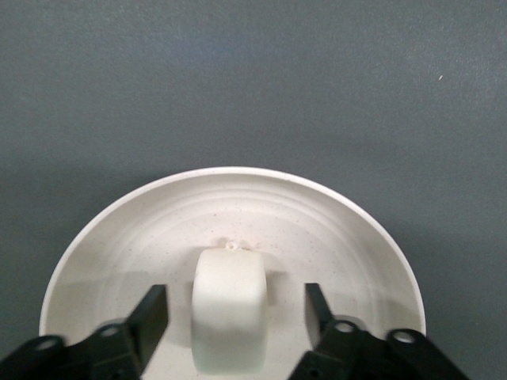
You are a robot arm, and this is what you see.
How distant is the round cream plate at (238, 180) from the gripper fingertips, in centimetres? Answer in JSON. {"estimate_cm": 6.9}
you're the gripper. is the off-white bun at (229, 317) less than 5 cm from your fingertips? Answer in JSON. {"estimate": true}
